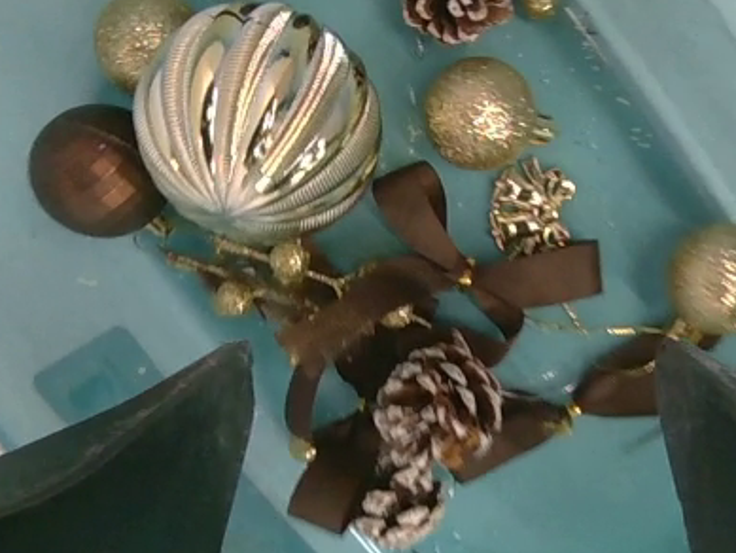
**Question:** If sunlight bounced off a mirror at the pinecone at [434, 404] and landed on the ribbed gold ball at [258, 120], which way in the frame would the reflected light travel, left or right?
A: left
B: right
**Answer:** A: left

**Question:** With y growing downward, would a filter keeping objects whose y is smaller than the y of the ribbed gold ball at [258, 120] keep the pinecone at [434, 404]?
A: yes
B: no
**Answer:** B: no

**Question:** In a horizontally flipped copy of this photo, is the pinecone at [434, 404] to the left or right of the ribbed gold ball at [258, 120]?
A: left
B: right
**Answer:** A: left

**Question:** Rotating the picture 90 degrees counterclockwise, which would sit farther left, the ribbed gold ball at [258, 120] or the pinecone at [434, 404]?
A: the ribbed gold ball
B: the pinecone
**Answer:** A: the ribbed gold ball

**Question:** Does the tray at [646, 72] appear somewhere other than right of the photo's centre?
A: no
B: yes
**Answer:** A: no

